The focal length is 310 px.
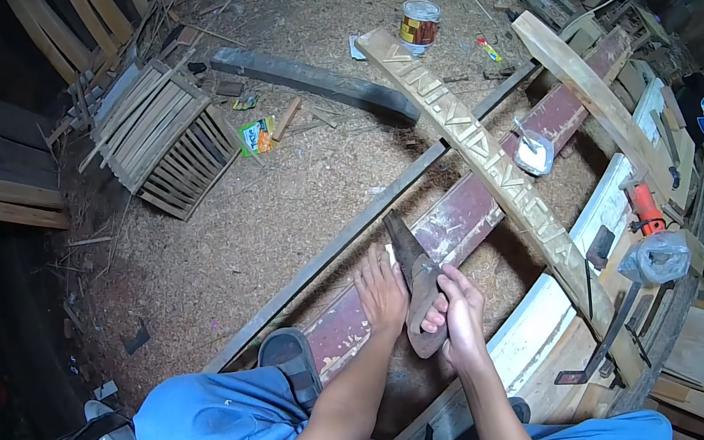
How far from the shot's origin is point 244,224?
48.01 inches

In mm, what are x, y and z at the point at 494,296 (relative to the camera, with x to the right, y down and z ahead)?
(488, 267, 972)

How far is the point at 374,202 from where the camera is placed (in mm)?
664

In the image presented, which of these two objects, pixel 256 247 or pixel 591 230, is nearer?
pixel 591 230

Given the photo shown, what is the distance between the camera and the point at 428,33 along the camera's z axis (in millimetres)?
1258

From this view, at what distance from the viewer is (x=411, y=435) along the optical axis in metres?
0.556

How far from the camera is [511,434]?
0.900 ft

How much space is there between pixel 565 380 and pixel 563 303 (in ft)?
0.661

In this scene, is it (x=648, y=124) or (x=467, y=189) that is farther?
(x=648, y=124)

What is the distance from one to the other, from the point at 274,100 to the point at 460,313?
1.242m

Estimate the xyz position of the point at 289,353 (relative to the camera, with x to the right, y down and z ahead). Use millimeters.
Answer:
(-120, 242, 529)

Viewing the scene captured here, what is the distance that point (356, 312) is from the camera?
1.928 ft

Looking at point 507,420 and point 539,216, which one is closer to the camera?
point 507,420

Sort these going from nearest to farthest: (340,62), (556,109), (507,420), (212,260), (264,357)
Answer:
(507,420) < (264,357) < (556,109) < (212,260) < (340,62)

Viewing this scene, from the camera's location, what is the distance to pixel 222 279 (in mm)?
1165

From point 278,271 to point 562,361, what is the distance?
997 millimetres

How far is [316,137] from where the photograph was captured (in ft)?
4.160

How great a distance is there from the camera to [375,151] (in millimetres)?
1245

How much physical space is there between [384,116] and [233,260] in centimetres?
85.8

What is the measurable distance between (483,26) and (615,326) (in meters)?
1.668

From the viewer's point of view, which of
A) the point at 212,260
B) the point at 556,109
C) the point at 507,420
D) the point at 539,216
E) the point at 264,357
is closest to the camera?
the point at 507,420

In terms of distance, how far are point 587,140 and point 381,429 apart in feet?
5.042

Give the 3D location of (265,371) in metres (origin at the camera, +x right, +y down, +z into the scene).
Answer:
(-0.132, 0.218, 0.404)
